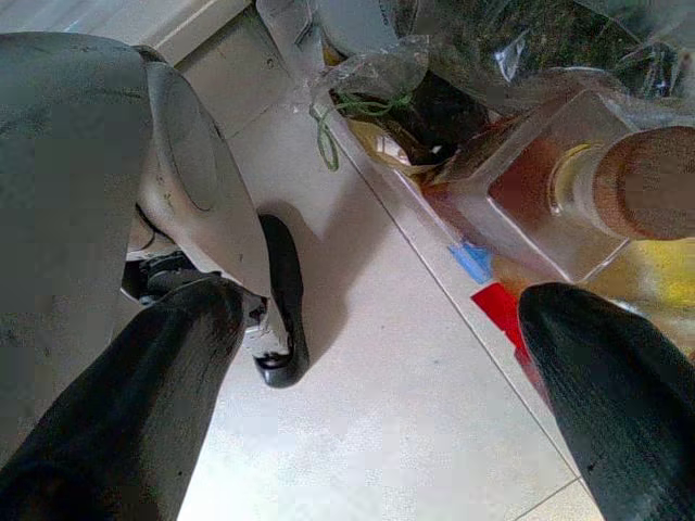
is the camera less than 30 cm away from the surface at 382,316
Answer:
no
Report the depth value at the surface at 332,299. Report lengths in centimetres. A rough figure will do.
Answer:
57 cm
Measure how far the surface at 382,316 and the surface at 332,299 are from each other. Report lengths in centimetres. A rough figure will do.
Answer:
7 cm
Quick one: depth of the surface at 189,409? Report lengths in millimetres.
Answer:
76 mm
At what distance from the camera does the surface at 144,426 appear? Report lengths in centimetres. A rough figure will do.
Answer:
6 cm
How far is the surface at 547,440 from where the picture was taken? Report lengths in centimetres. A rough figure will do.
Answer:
59 cm
